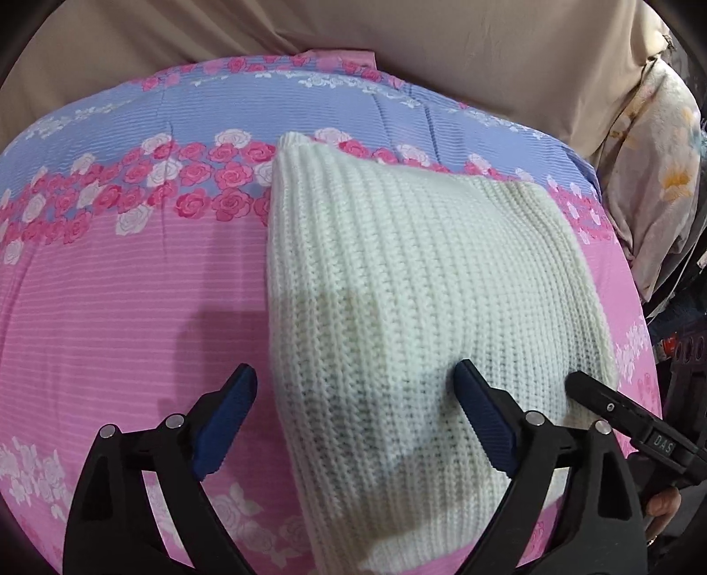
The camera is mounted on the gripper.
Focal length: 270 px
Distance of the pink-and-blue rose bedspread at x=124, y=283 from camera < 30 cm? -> Yes.
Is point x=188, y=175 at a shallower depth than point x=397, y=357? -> No.
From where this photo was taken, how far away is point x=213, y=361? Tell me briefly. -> About 13.1 cm from the camera.
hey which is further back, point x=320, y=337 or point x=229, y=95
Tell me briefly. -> It would be point x=229, y=95.
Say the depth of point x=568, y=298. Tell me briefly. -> 13.1 cm or so.
